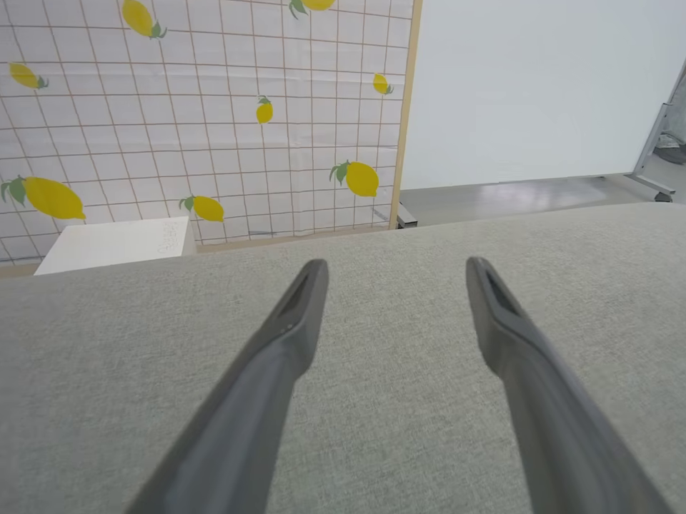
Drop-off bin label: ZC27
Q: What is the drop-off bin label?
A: ZC27
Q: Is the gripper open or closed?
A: The gripper is open.
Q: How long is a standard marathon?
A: About 42.2 kilometres
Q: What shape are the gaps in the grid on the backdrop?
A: The gaps in the grid are roughly square.
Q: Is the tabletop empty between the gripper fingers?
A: Yes, it's empty.
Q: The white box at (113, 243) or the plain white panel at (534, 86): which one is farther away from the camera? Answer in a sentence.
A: The plain white panel sits farther back.
